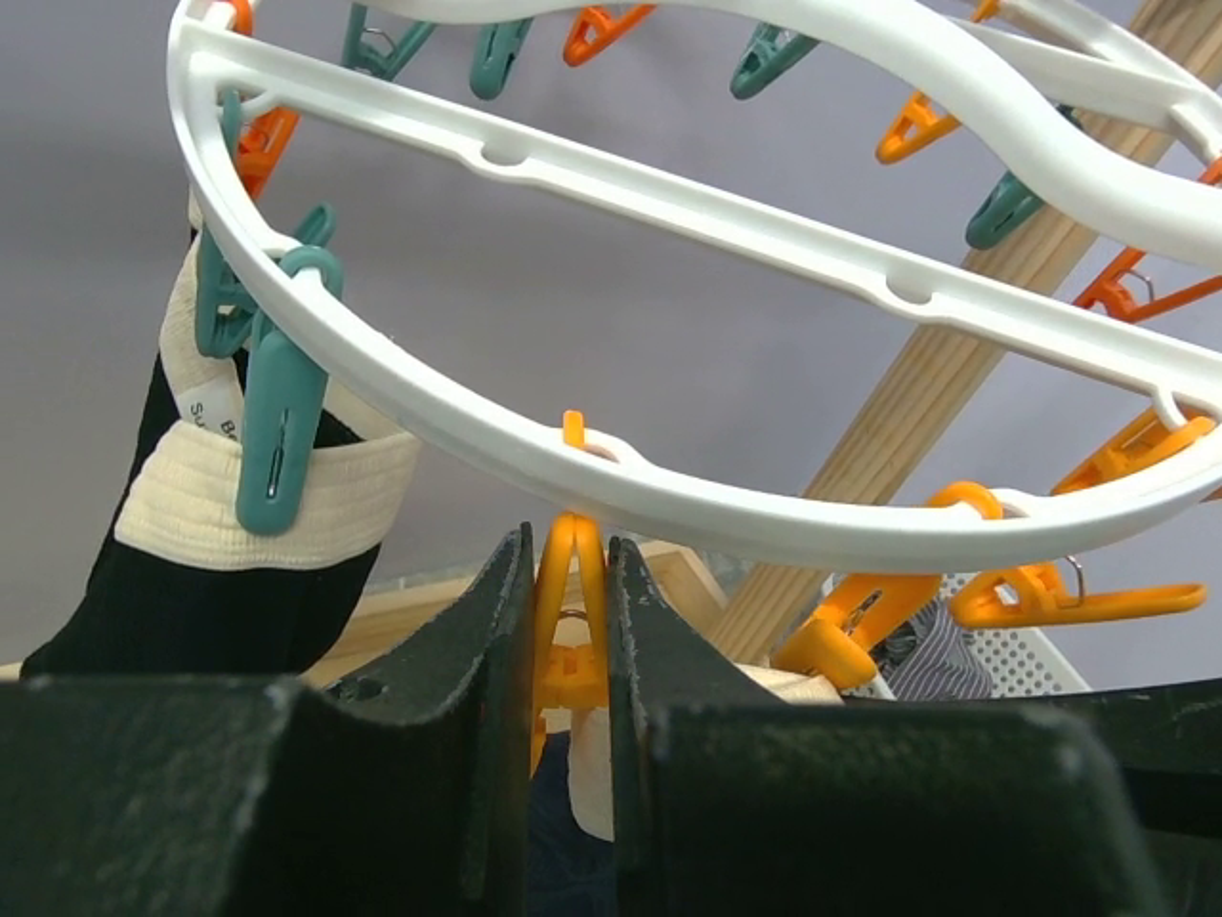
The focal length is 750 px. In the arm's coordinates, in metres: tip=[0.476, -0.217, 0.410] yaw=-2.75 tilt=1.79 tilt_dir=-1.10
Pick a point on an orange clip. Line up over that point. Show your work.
Orange clip: pixel (571, 675)
Going straight down, the gripper lands at: (578, 552)
Offset right in the image ≈ 0.002 m
Offset up in the image ≈ -0.024 m
Image right, in the arm's axes = (cos(yaw), sin(yaw)) = (cos(-2.75), sin(-2.75)) = (-0.924, -0.382)
Image up, in the arm's axes = (-sin(yaw), cos(yaw)) = (0.382, -0.924)
Move = offset right × image right + offset up × image up = 0.002 × (-0.924, -0.382) + (-0.024) × (0.382, -0.924) = (-0.011, 0.021) m
New position = tip + move = (0.476, -0.217) + (-0.011, 0.021) = (0.465, -0.196) m
Length of the move = √((-0.011)² + 0.021²) = 0.024 m
Lined up before the move (within 0.02 m)? 0.024 ≥ 0.02, so no
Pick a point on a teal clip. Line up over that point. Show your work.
Teal clip: pixel (277, 430)
Going straight down, the gripper lands at: (578, 552)
Offset right in the image ≈ -0.068 m
Offset up in the image ≈ 0.031 m
Image right, in the arm's axes = (cos(yaw), sin(yaw)) = (cos(-2.75), sin(-2.75)) = (-0.924, -0.382)
Image up, in the arm's axes = (-sin(yaw), cos(yaw)) = (0.382, -0.924)
Move = offset right × image right + offset up × image up = -0.068 × (-0.924, -0.382) + 0.031 × (0.382, -0.924) = (0.075, -0.003) m
New position = tip + move = (0.476, -0.217) + (0.075, -0.003) = (0.551, -0.220) m
Length of the move = √(0.075² + (-0.003)²) = 0.075 m
Lined up before the move (within 0.02 m)? 0.075 ≥ 0.02, so no
